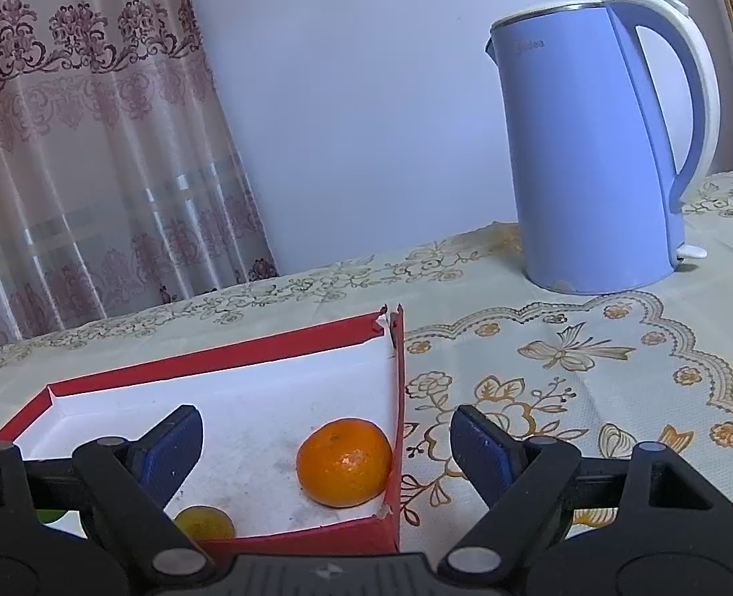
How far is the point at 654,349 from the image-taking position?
27.8 cm

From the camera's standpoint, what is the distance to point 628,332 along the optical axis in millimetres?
305

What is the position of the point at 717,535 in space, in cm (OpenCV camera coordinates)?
(5.2, 3.4, 5.4)

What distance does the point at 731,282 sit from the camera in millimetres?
316

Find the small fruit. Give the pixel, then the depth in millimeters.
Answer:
(205, 522), 201 millimeters

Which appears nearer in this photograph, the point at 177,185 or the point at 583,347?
the point at 583,347

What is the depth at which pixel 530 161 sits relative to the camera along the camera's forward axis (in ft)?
1.26

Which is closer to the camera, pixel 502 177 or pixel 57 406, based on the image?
pixel 57 406

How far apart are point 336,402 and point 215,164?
1.17 m

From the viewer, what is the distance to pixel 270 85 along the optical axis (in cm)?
117.9

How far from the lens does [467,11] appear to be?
2.873 ft

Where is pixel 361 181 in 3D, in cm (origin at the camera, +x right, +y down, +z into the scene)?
(-0.9, -27.6, 117.2)

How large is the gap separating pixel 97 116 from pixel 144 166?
194 millimetres

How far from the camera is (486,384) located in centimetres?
30.2

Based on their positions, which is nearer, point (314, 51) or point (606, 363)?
point (606, 363)

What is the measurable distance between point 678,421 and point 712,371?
0.05 m

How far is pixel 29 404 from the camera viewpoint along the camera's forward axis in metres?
0.36

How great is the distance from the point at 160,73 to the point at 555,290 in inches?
46.32
